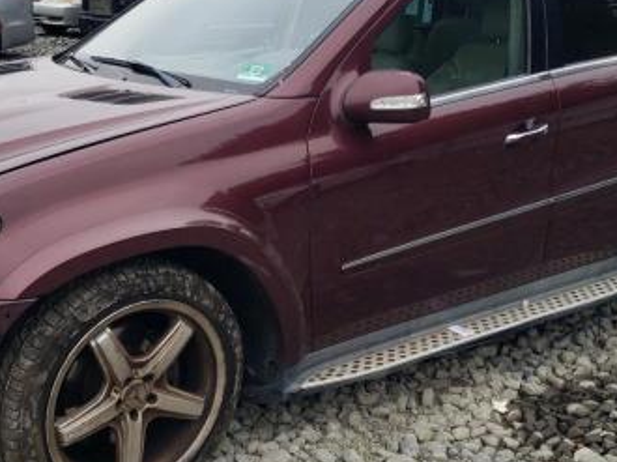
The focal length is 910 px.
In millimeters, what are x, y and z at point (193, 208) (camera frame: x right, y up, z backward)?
(-331, 65, -2600)

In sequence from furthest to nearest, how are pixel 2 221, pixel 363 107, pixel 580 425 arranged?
pixel 580 425 → pixel 363 107 → pixel 2 221

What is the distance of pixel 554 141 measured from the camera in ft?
11.1

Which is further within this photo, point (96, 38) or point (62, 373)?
point (96, 38)

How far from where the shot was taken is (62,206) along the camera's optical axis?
2.43m

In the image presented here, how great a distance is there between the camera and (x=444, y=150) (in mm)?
3091

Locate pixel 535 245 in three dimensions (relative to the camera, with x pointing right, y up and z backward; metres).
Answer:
(0.87, -0.06, -3.48)

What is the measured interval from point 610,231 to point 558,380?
65 centimetres

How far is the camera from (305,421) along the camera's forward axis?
3.28 meters

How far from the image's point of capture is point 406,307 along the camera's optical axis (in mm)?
3198

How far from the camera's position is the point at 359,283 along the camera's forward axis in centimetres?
302

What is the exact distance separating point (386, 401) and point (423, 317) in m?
0.39

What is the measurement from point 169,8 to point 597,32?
172 cm

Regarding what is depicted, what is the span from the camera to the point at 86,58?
3606mm

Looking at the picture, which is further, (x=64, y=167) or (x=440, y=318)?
(x=440, y=318)

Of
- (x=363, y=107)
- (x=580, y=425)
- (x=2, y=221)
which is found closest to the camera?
(x=2, y=221)

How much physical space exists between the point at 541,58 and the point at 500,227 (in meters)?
0.66

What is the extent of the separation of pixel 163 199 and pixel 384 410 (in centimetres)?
129

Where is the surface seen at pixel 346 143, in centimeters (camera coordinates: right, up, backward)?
(12, 28, -289)

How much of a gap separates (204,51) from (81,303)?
1.22 meters

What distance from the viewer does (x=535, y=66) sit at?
3.39 meters

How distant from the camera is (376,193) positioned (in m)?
2.96
